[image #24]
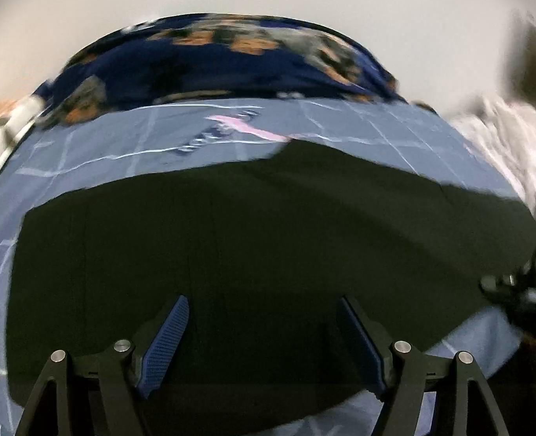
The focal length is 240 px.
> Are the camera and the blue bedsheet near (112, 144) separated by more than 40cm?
nope
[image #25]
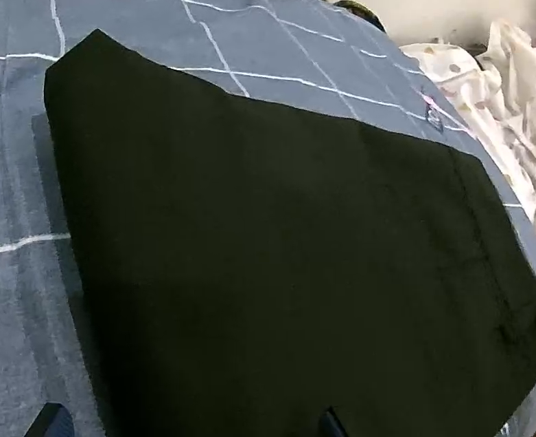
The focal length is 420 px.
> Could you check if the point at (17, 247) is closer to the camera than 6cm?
nope
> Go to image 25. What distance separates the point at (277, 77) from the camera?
The depth is 33.4cm.
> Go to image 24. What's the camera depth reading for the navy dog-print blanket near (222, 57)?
33.2cm from the camera.
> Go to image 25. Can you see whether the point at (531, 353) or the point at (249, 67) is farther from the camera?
It would be the point at (249, 67).
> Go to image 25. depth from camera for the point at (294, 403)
Depth: 13.4cm.
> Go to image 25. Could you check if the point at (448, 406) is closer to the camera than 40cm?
yep
